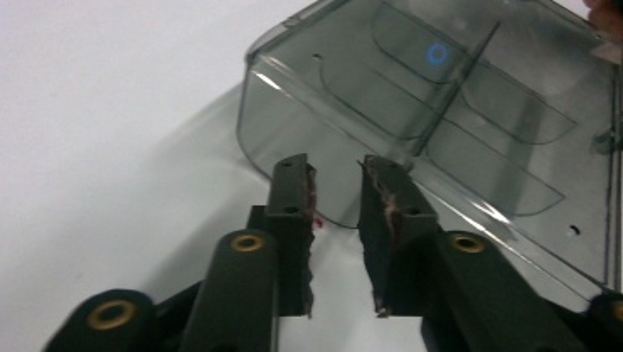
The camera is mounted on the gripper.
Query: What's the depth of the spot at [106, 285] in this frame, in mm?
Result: 108 mm
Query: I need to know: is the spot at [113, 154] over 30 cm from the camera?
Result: nope
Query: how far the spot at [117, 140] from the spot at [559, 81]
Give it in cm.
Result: 24.8 cm
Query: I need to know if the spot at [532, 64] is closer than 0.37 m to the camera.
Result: yep
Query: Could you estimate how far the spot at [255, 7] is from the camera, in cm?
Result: 20.9 cm
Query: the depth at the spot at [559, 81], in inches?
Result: 8.9 in
